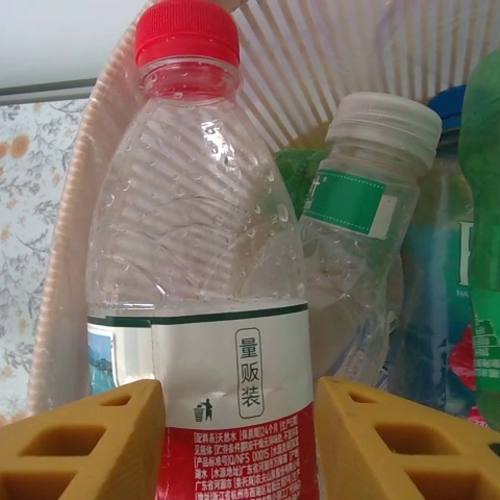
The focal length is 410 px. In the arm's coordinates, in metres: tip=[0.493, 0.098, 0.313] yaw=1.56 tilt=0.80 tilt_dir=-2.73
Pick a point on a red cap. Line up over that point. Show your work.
Red cap: pixel (186, 34)
Going straight down, the gripper lands at: (240, 398)
Offset right in the image ≈ -0.009 m
Offset up in the image ≈ 0.092 m
Image right, in the arm's axes = (cos(yaw), sin(yaw)) = (cos(1.56), sin(1.56)) = (0.011, 1.000)
Image up, in the arm's axes = (-sin(yaw), cos(yaw)) = (-1.000, 0.011)
Move = offset right × image right + offset up × image up = -0.009 × (0.011, 1.000) + 0.092 × (-1.000, 0.011) = (-0.092, -0.008) m
Target = tip + move = (0.493, 0.098) + (-0.092, -0.008) = (0.401, 0.090) m
Length of the move = √((-0.092)² + (-0.008)²) = 0.092 m
Lined up before the move (within 0.02 m)? 0.092 ≥ 0.02, so no
